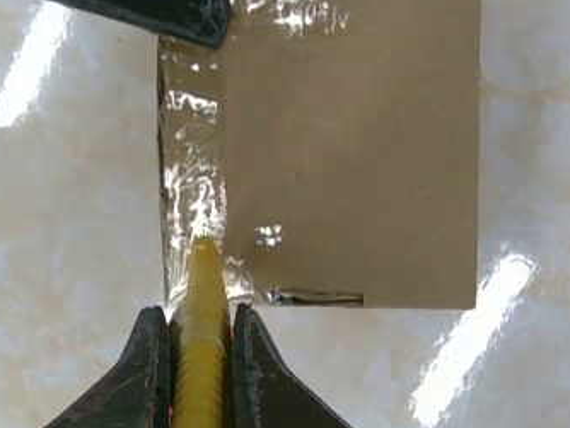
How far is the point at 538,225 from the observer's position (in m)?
0.274

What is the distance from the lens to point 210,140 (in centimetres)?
22.0

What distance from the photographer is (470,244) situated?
8.49 inches

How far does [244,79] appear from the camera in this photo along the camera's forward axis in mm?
218

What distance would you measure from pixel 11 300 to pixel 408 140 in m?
0.191

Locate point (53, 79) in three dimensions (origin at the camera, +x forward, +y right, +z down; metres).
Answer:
(0.284, -0.100, -0.059)

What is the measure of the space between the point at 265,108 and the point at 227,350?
0.111 meters

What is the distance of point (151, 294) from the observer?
28.8 centimetres

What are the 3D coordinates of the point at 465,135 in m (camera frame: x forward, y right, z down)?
(0.214, 0.055, -0.024)

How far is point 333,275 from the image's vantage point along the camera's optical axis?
0.220 meters

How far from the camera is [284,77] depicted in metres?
0.217

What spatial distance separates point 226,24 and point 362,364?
5.91 inches

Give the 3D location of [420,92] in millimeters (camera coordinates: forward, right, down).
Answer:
(214, 42, -38)

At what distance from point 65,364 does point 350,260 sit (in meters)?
0.151

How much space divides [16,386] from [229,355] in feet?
0.701

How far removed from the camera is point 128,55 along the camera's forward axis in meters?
0.281

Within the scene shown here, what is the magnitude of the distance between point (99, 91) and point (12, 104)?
0.133 feet

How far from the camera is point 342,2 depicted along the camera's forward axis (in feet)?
0.701

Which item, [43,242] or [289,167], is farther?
[43,242]

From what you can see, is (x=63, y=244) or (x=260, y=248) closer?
(x=260, y=248)

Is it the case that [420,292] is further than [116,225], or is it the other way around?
[116,225]
